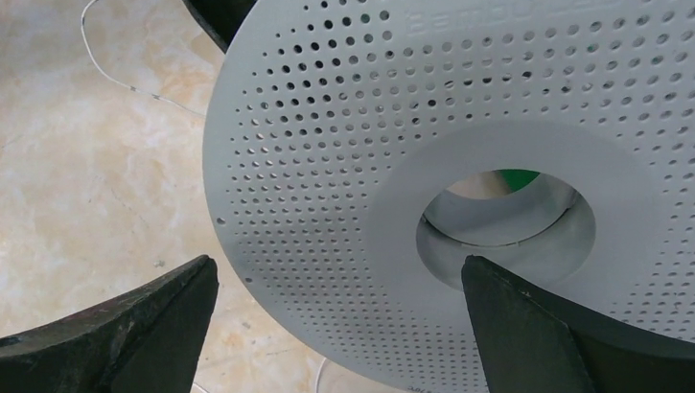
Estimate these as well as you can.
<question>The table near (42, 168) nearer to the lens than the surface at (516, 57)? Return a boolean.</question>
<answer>False</answer>
